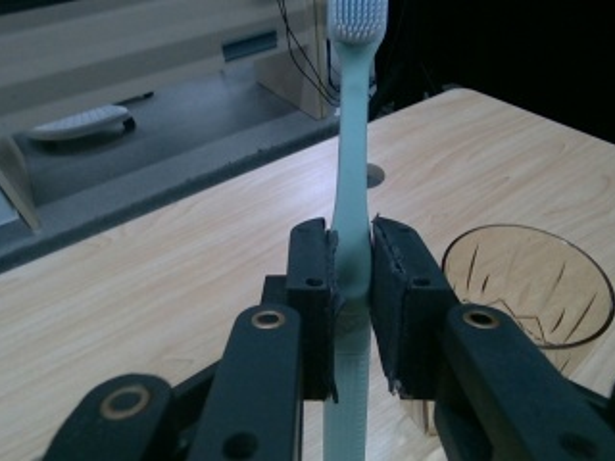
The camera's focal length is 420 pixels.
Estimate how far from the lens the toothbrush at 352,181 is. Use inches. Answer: 4.0 inches
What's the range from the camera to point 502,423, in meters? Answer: 0.053 meters
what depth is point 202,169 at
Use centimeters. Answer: 154.2 centimeters
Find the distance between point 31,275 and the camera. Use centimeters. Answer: 37.4 centimeters
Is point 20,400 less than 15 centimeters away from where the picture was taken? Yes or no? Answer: no
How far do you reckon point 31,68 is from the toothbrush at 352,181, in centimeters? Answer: 139.0 centimeters
